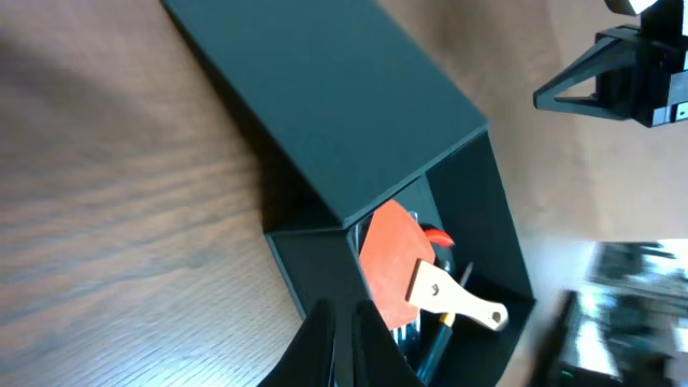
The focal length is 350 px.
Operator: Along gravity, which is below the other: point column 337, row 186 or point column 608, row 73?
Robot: point column 337, row 186
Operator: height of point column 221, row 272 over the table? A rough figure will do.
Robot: 0.00 metres
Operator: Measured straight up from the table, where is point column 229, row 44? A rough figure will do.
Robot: 0.03 metres
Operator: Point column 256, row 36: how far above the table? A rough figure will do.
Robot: 0.03 metres
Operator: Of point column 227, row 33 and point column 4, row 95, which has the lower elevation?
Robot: point column 4, row 95
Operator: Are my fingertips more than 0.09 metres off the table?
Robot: yes
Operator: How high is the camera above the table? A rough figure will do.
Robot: 0.21 metres
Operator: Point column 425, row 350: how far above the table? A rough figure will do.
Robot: 0.03 metres
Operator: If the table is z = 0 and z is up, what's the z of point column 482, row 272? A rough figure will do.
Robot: 0.03 metres
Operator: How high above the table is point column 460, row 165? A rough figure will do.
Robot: 0.05 metres
